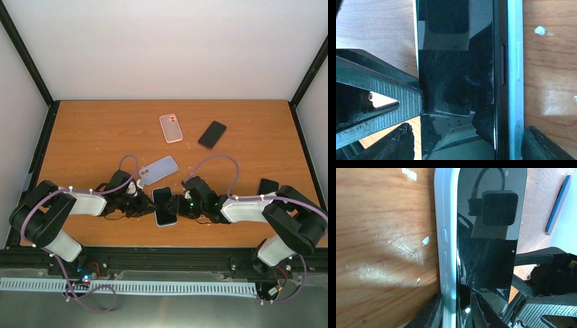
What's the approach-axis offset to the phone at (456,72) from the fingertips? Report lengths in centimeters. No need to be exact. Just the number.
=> 2
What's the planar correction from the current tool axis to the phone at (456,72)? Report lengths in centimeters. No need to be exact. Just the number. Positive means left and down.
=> (+1, -2)
